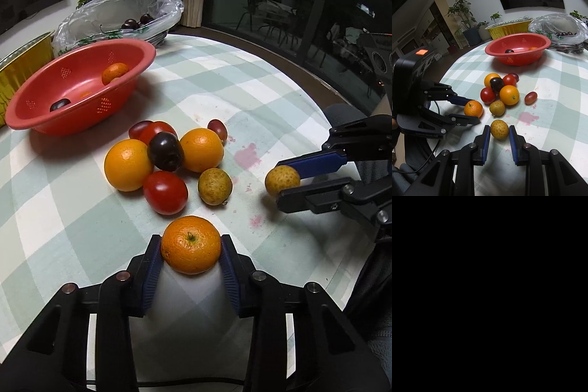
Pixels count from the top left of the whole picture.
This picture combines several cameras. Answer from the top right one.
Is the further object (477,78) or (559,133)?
(477,78)

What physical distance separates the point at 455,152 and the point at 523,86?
0.172m

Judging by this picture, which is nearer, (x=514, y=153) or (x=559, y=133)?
(x=514, y=153)

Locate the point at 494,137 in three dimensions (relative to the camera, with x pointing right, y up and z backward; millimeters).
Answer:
(6, -52, -115)

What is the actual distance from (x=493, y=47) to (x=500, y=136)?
0.275 metres

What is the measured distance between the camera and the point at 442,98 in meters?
0.171

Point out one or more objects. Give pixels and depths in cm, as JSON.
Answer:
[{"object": "speckled yellow fruit", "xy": [499, 129], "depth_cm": 11.1}]

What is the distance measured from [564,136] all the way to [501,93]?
12.7cm

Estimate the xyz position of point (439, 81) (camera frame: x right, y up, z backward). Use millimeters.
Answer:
(-1061, 349, -1697)

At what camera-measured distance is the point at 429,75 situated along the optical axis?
251.5cm

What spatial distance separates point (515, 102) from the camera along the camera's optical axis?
0.496ft

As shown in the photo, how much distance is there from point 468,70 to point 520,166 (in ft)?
1.046

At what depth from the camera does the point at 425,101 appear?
132mm

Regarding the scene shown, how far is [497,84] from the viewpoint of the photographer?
0.163m

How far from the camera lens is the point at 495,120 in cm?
12.2

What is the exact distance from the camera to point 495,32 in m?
0.334

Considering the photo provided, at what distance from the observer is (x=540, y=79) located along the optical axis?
179mm

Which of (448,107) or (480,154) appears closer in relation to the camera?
(480,154)
